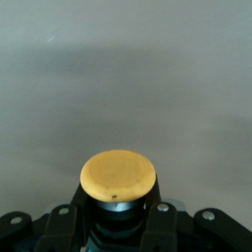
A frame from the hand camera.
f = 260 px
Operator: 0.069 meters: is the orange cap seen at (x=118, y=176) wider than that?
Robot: no
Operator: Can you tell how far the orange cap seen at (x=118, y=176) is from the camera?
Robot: 0.134 meters
